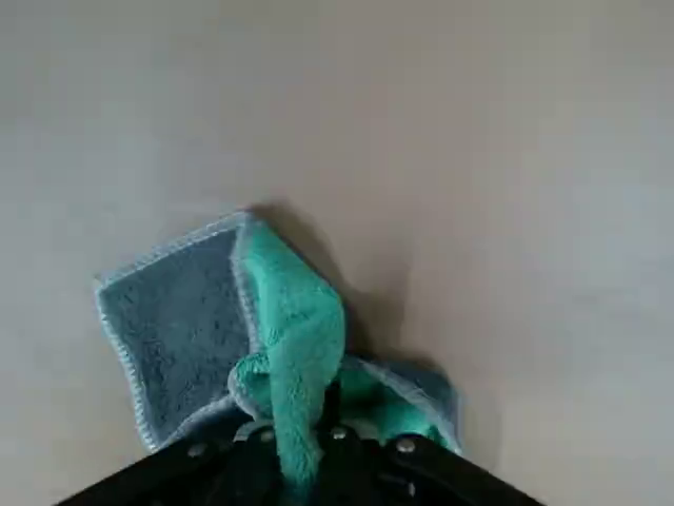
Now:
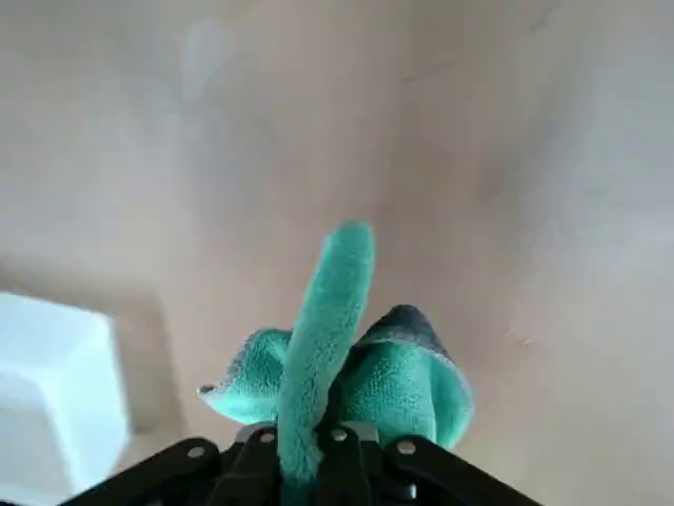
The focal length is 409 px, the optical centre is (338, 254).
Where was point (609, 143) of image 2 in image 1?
[570, 208]
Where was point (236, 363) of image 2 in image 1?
moved
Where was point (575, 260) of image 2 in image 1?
[532, 452]
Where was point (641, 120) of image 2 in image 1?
[636, 157]
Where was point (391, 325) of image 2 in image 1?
moved
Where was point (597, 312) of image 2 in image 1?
out of view
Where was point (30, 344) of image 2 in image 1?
out of view
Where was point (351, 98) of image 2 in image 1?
[49, 112]
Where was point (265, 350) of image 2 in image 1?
moved
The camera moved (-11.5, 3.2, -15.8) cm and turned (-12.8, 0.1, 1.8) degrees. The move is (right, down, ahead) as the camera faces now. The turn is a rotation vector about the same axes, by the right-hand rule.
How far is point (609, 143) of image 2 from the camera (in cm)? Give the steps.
In image 1: (570, 208)
Lens distortion: small
With the camera's turn undone = (570, 208) rotated by (12.8, -0.1, -1.8) degrees = (579, 104)
Shift in y = 104 - 143 = -39 px
Pixels from centre = 104 - 254 = -150 px
Depth = (focal length × move down - pixels from centre × move ahead) / shift = (409 × 3.2 - (-150) × (-15.8)) / (-39) = (1308.8 - 2370) / (-39) = -1061.2 / (-39) = 27.2 cm
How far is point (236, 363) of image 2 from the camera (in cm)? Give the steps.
In image 1: it moved, so can't triangulate
Depth by eye ≈ 17.3 cm
